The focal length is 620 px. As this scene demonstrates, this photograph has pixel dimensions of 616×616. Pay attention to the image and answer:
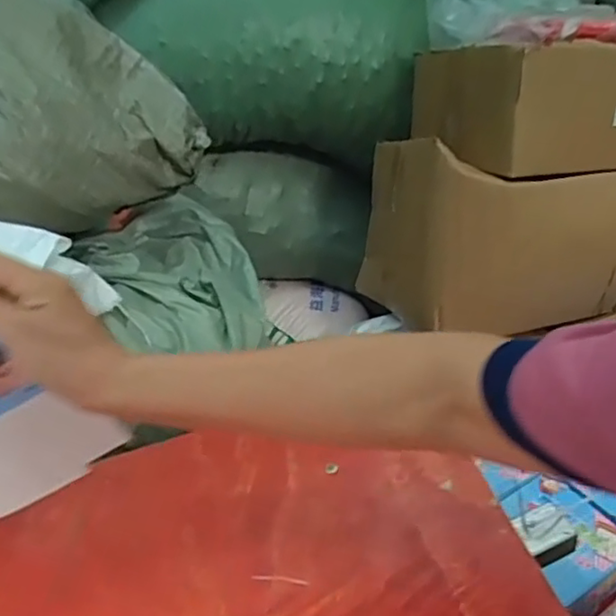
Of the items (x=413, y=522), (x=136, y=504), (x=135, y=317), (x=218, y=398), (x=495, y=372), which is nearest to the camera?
(x=495, y=372)

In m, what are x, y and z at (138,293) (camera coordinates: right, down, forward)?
(-0.194, -0.014, 0.755)

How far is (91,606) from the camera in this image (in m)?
0.462

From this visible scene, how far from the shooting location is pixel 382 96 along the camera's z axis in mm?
1074

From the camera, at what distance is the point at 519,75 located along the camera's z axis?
852 mm

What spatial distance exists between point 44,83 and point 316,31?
493 millimetres

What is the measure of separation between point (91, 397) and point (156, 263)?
495 millimetres

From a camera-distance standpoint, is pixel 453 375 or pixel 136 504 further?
pixel 136 504

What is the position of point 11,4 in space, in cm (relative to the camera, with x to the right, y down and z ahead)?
(-29.6, -30.4, 68.6)

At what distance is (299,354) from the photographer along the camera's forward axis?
0.383 metres

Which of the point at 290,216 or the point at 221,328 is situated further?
the point at 290,216

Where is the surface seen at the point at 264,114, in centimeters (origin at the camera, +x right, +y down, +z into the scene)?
(-6.5, -31.0, 104.8)

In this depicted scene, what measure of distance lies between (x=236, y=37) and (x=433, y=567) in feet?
2.733

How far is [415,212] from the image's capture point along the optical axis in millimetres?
936

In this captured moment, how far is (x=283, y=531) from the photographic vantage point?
1.587 feet

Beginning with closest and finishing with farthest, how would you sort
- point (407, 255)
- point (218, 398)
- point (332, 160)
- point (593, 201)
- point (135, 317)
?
point (218, 398), point (135, 317), point (593, 201), point (407, 255), point (332, 160)

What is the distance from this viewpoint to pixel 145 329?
697mm

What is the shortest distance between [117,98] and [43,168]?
0.133 meters

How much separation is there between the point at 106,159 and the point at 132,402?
1.335 feet

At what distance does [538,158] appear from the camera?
999mm

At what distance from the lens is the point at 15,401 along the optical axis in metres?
0.454

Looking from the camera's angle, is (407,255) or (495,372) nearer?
(495,372)
